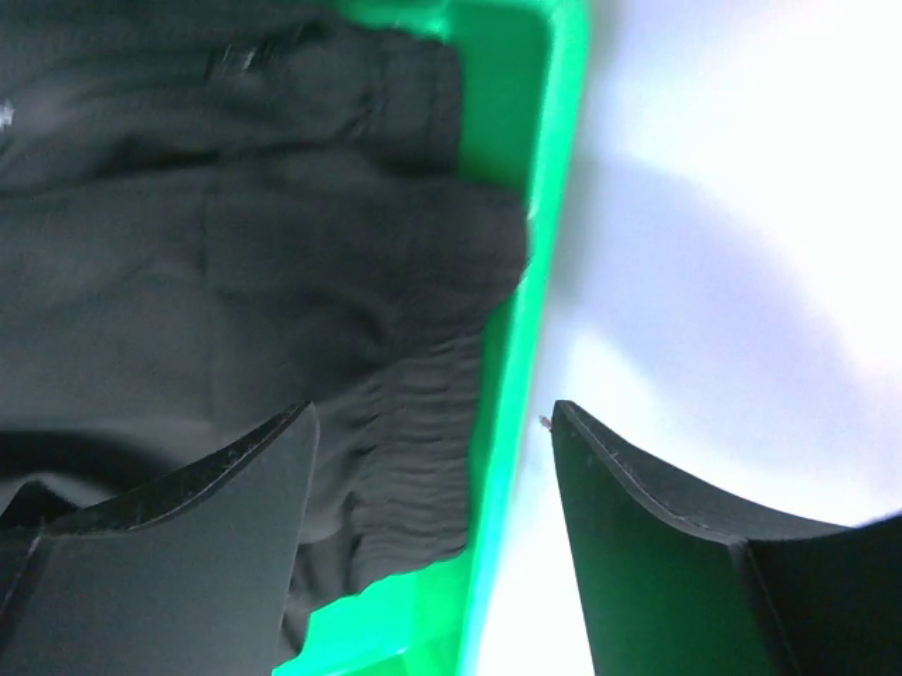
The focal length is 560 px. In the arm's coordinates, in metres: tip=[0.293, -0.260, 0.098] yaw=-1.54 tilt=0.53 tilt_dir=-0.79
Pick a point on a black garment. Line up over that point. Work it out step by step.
Black garment: at (114, 104)
Spot straight below the gripper: (395, 357)
Offset right in the picture ≈ -0.061 m
Offset up in the picture ≈ 0.076 m
Picture right, in the arm's axes = (cos(yaw), sin(yaw)) = (cos(-1.54), sin(-1.54)) = (0.031, -1.000)
Picture up, in the arm's axes = (-sin(yaw), cos(yaw)) = (1.000, 0.031)
Move = offset right * picture right + offset up * picture up = -0.061 * (0.031, -1.000) + 0.076 * (1.000, 0.031) = (0.074, 0.063) m
New position = tip + move = (0.293, -0.260) + (0.074, 0.063) = (0.367, -0.197) m
Distance to move = sqrt(0.074^2 + 0.063^2) = 0.097 m
Already lined up (within 0.02 m)? 0.097 >= 0.02, so no
